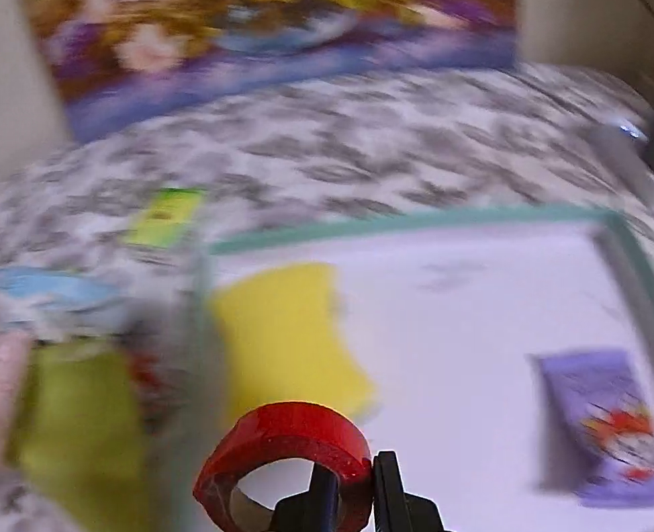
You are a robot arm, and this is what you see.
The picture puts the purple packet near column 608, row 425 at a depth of 161 millimetres.
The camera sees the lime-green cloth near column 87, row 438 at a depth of 189 millimetres.
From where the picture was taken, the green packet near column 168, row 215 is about 312 millimetres away.
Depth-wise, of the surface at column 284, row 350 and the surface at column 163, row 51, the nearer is the surface at column 284, row 350.
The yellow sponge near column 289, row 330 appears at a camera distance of 215 millimetres.
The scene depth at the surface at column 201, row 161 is 386 millimetres.
